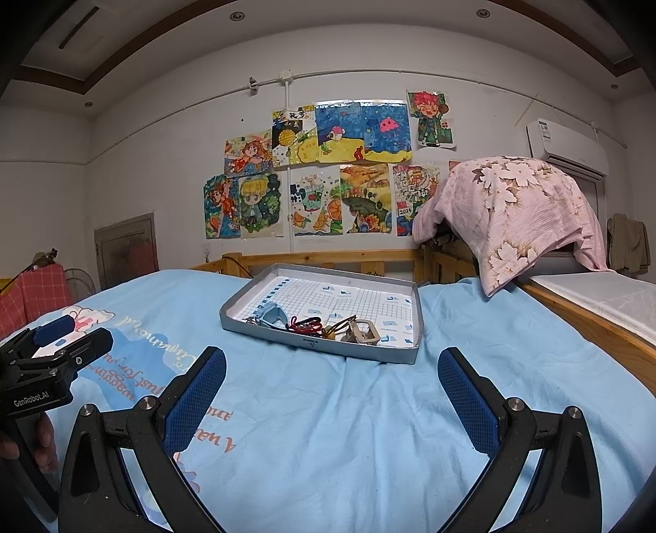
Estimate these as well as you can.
Operator: How far back from the lens is pixel (227, 404)? Use mm.
Robot: 265
Operator: Which one is farther, camera-wise: the grey tray at (316, 343) or the bed at (328, 431)?
Robot: grey tray
Operator: How far away does pixel (237, 219) sit from the point where this was shot? Use mm.
Robot: 1338
Operator: Quick one: depth of pixel (333, 258)? Use mm.
Robot: 1282
Operator: What's the spatial distance between pixel (452, 98) and pixel (406, 143)? Use mm.
Robot: 455
Operator: Depth-wise, pixel (364, 147) or pixel (385, 445): which comes first?
Robot: pixel (385, 445)
